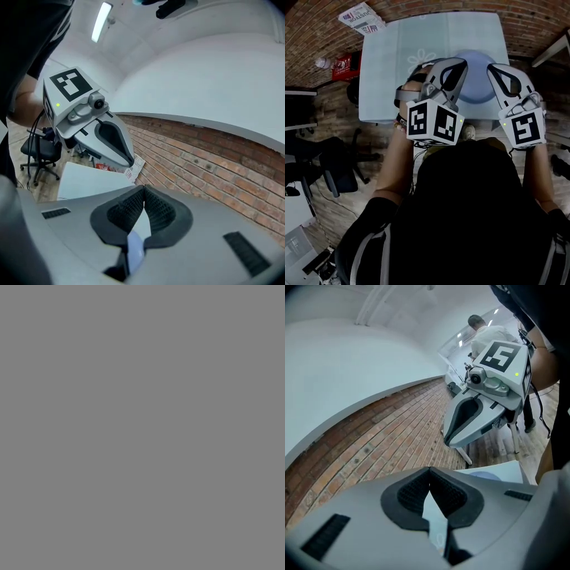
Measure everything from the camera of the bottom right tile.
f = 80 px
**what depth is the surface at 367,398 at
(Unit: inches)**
About 17.2 in from the camera.

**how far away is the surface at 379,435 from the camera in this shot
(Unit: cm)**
53.2 cm, roughly.

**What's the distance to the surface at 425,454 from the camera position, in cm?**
The camera is 74.0 cm from the surface at 425,454.

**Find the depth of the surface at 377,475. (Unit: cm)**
It's about 42.4 cm away.

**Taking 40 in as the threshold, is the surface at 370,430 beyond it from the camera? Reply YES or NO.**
NO

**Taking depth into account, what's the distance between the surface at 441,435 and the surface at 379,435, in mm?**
Somewhere around 705 mm.

